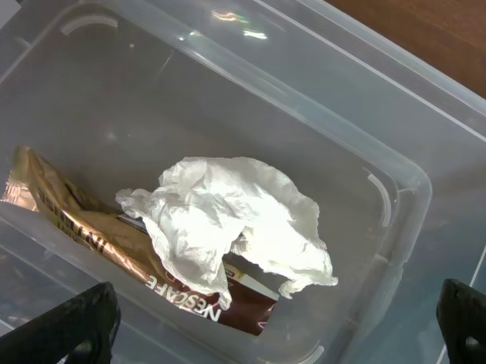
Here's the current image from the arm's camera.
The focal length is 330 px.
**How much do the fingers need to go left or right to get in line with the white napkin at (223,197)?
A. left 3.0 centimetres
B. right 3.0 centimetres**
A

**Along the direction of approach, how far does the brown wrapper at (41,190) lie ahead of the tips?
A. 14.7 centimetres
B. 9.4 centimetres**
B

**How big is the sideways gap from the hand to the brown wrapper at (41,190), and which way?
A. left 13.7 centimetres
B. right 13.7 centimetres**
A

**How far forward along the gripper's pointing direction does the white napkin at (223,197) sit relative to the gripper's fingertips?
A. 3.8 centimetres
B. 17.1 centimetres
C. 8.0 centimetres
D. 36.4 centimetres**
C

